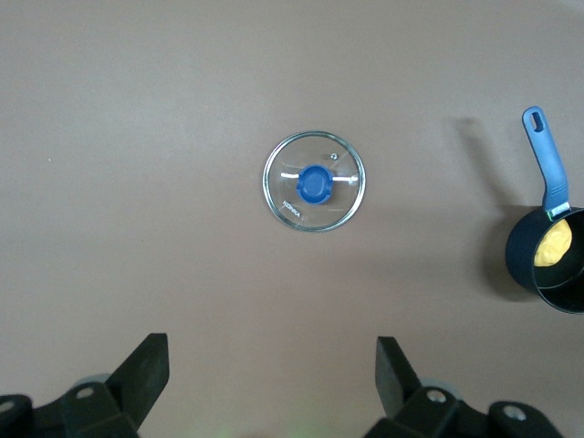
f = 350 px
In the approach direction, what's the distance between the fingertips and the lid? No need to be exact. Answer: 40 centimeters.
how far left right up down to get on the lid
No need to be exact. Answer: Right: 4 centimeters, up: 11 centimeters.
